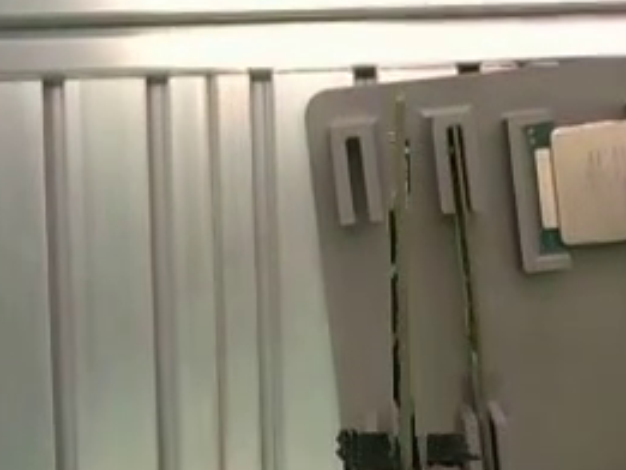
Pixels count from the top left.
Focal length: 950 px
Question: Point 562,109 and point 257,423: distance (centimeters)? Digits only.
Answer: 16.6

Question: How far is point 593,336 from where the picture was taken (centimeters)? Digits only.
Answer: 35.4

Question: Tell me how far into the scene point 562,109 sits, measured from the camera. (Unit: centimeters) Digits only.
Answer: 35.0

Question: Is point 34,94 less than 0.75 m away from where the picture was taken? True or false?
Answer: True.

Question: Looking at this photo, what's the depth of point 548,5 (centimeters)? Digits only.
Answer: 35.5

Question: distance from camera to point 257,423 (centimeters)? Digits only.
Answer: 36.8

